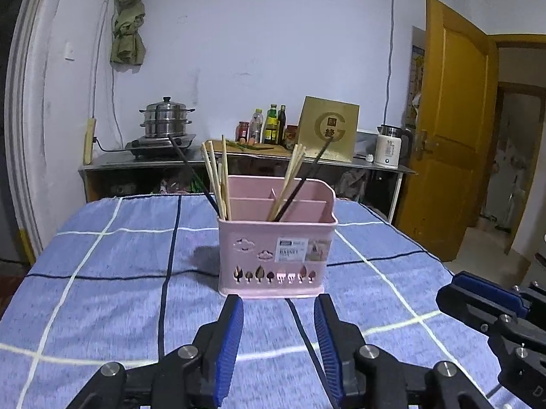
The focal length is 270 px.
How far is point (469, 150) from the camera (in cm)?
150.1
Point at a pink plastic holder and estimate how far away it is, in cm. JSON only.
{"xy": [265, 259], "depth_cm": 32.6}
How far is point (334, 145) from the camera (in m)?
1.272
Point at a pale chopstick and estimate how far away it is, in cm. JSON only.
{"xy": [225, 164], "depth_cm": 32.0}
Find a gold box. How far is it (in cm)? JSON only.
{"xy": [323, 117], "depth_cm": 119.2}
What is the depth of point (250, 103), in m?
1.511
